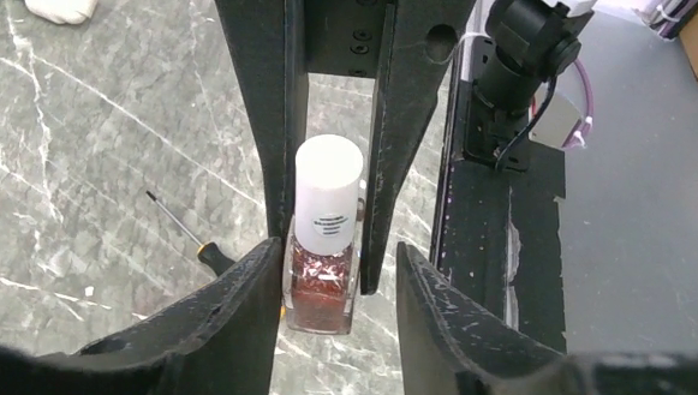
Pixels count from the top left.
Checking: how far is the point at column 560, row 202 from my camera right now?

0.520 m

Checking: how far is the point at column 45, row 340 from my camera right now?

0.367 m

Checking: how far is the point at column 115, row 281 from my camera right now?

0.399 m

